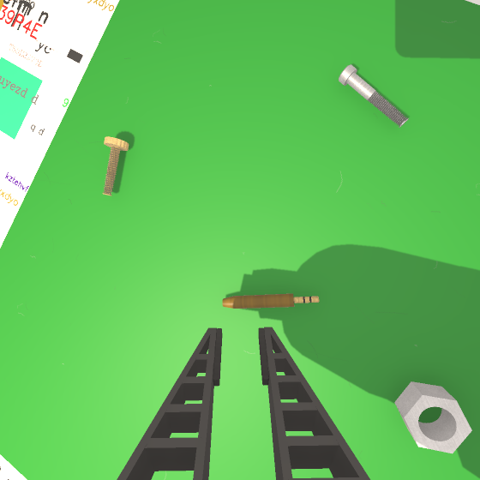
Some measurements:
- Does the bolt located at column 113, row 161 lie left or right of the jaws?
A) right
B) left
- B)
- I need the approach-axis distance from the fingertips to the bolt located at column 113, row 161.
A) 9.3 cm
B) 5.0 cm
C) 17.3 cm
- A)
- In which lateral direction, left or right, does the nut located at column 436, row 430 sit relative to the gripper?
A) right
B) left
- A)
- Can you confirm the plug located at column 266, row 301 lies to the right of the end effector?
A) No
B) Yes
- B)
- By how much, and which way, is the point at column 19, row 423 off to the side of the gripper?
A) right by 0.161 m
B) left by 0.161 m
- B)
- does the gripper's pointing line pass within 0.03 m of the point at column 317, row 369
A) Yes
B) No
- B)
